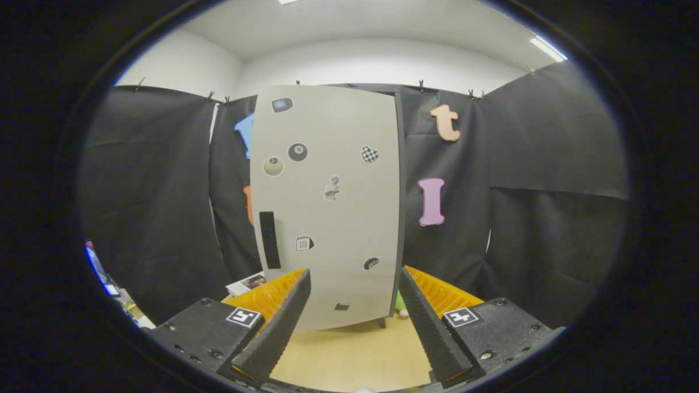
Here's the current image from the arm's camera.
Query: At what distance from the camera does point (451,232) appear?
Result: 100.7 cm or so.
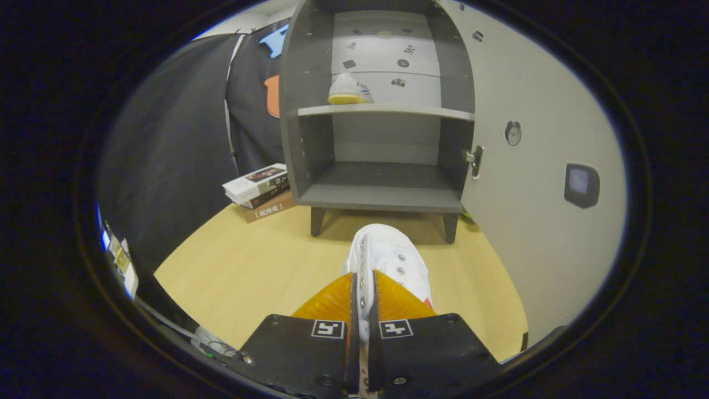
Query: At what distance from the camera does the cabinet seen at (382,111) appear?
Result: 27.1 cm or so.
